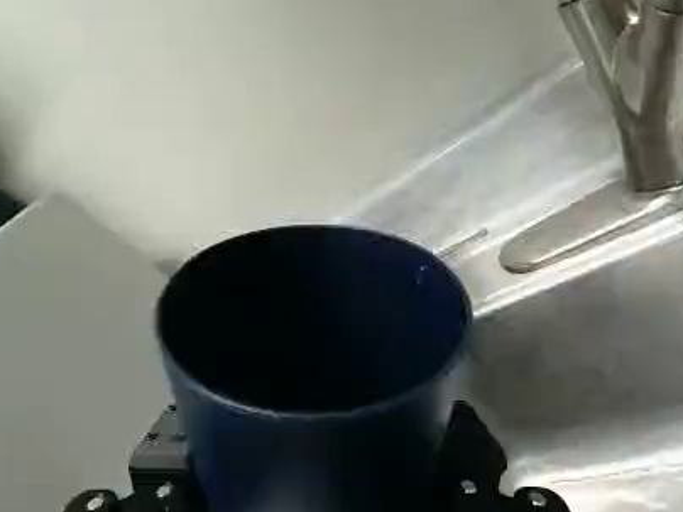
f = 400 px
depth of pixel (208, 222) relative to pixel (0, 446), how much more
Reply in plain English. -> My estimate is 24.5cm.
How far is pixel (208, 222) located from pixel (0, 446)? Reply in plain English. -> Somewhere around 32.7cm.
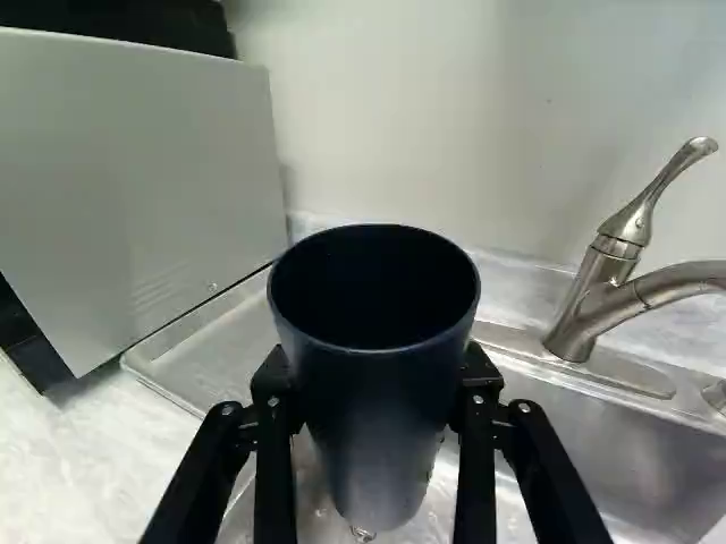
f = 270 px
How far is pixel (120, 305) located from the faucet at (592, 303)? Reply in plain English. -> Somewhere around 51.7cm.
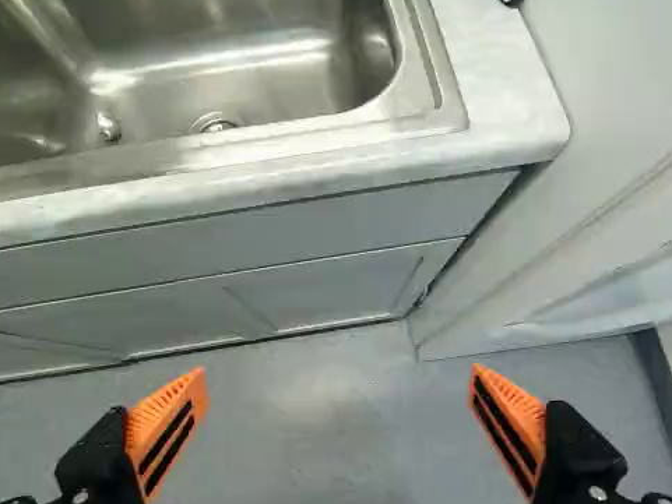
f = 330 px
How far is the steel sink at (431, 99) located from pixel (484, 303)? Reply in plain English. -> Somewhere around 34.5cm.
